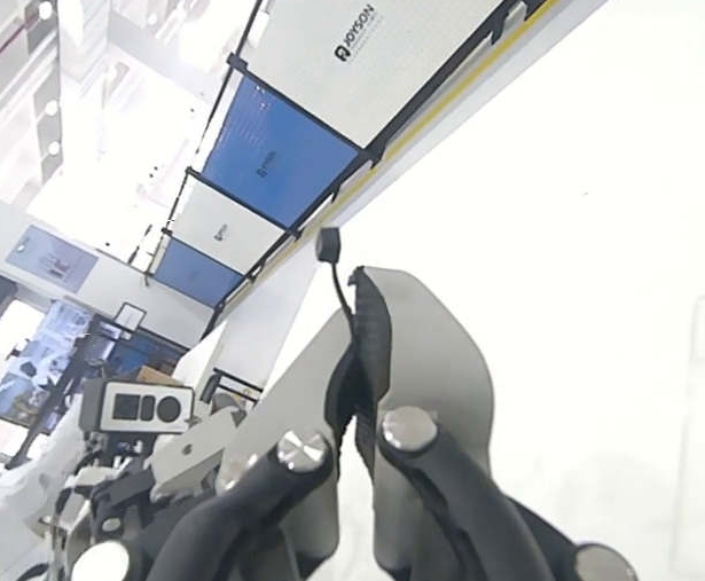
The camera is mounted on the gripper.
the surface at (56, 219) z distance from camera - 211.4in
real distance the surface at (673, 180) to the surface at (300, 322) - 22.6in
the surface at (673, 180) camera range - 10.8in
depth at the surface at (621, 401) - 9.1in
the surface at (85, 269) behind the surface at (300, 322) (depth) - 160.9in
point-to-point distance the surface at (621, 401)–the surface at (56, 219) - 238.4in
